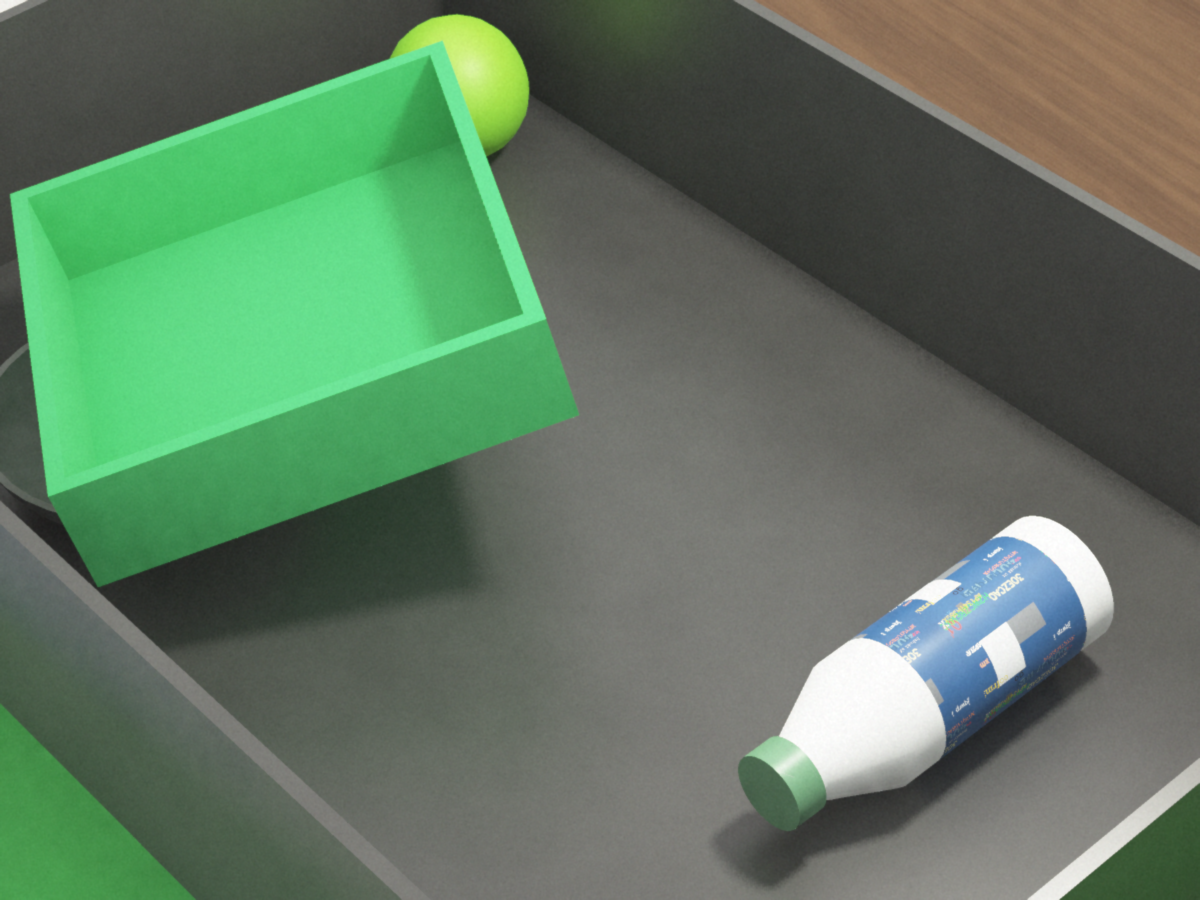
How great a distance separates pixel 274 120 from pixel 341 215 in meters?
0.047

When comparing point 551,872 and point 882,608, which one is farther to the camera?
point 882,608

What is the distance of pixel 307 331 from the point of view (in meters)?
1.046

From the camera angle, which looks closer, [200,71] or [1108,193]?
[200,71]

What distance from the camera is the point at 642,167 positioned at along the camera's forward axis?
1222mm

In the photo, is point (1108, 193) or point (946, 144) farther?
point (1108, 193)

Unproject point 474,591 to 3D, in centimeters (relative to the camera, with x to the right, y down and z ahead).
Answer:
(-4.8, 5.4, 102.6)

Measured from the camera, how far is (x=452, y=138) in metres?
1.110

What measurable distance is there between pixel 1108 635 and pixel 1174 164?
1.332m

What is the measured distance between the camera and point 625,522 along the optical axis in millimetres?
1053

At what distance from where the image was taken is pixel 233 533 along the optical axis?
0.973m

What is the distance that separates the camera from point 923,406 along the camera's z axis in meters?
1.099

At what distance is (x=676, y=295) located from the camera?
3.788 feet

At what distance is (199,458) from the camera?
94.7cm

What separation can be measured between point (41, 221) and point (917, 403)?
365mm

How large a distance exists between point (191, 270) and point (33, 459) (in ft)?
0.329

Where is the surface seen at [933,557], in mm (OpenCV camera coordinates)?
(129, 42, 1036)
